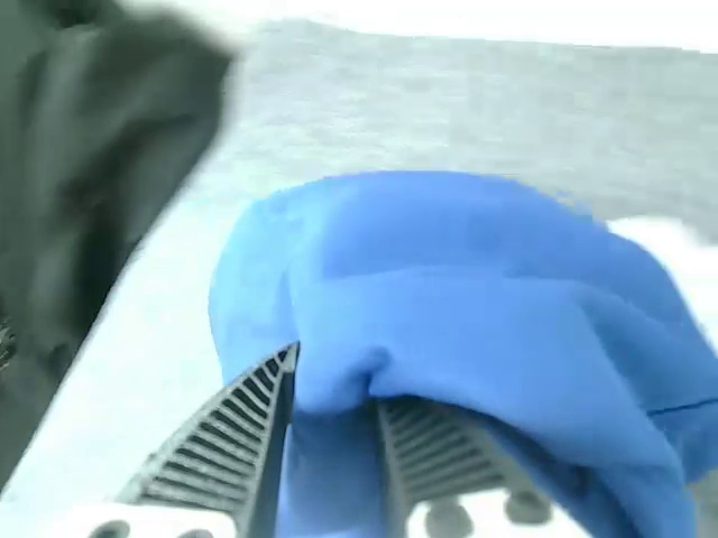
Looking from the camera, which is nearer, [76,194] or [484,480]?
[484,480]

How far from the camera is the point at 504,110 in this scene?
41.4 cm

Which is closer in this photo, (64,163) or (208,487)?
(208,487)

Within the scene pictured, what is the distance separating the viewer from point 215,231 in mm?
452

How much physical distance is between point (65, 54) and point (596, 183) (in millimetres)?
458

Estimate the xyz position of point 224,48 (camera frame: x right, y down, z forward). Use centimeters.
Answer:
(-14.0, -23.4, 53.7)

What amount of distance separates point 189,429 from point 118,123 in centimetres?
42.9

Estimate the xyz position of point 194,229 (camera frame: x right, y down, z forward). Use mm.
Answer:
(-147, -37, 460)

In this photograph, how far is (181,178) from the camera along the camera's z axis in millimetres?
480

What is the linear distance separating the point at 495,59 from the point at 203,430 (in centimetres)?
42.5

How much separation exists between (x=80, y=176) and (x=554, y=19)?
1.395ft

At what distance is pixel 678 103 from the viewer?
0.37 meters

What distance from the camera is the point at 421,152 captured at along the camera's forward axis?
42.1 cm

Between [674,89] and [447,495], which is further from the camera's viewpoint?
[674,89]

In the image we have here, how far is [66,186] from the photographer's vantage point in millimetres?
441

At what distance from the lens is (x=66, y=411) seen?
16.60 inches

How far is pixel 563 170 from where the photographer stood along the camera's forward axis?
37.9 centimetres

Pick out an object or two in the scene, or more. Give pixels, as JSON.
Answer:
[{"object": "crumpled blue shirt", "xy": [471, 279]}]
